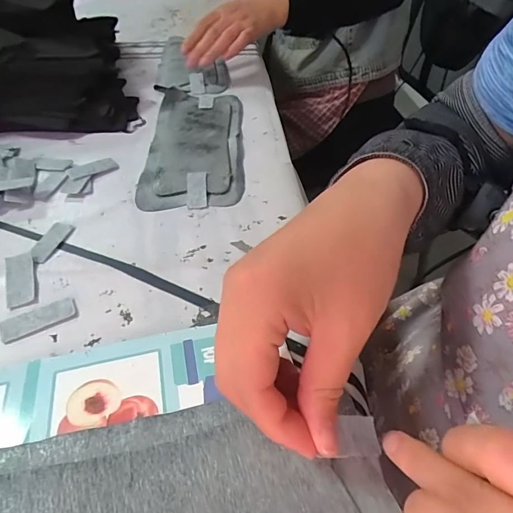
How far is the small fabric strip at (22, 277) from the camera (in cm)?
29.2
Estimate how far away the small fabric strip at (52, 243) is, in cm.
32.4
